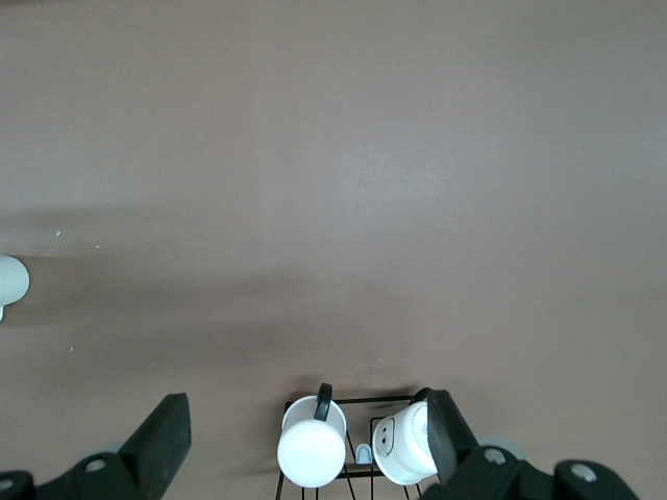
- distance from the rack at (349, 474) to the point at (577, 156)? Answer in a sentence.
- The point at (577, 156) lies at a distance from the rack at (349, 474) of about 612 millimeters.
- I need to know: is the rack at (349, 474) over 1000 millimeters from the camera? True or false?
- false
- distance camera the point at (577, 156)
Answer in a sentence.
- The range from the camera to the point at (577, 156) is 635 millimeters.
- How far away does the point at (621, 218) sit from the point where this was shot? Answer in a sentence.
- In this image, the depth of the point at (621, 218) is roughly 645 millimeters.
